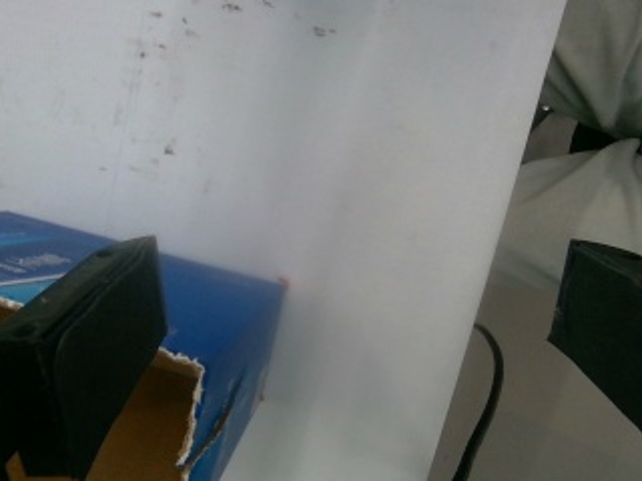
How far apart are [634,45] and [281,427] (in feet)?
1.580

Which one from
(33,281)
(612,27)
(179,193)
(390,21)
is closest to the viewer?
(33,281)

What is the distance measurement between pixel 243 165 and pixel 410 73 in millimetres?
139

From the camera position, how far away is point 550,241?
426 mm

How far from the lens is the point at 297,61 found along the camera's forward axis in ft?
1.047

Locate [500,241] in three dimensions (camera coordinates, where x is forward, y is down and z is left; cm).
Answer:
(43.0, 0.1, -17.7)

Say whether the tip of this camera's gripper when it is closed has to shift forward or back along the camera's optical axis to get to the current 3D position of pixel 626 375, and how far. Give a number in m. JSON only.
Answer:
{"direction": "back", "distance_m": 0.038}

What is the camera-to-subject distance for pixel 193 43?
32.6 centimetres

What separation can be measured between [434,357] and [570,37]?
0.364 m

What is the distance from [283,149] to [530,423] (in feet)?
3.110

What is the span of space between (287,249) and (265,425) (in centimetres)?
14.4

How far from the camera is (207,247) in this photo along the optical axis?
0.339 m

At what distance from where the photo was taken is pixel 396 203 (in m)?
0.321

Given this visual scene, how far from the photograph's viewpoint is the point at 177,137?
33.3 cm

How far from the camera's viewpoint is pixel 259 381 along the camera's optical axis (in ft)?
1.030

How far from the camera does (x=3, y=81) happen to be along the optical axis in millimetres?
344

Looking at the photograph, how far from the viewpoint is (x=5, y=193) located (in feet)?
1.159

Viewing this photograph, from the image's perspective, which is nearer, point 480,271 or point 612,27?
point 480,271

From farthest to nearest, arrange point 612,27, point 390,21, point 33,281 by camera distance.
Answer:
point 612,27, point 390,21, point 33,281

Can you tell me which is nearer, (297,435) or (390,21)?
(390,21)

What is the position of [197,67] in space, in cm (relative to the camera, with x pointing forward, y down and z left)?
(32.7, -13.1, 9.3)

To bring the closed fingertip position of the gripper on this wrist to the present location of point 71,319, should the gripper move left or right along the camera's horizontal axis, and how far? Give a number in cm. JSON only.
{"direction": "left", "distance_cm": 4.6}

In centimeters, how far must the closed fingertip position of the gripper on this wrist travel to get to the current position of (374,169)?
21.8

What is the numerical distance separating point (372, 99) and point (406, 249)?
0.113 metres

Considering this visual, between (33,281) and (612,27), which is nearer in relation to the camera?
(33,281)

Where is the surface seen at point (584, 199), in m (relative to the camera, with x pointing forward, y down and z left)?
(0.427, -0.040, -0.258)

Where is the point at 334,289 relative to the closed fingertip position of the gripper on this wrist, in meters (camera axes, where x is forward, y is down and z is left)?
(0.218, 0.030, -0.002)
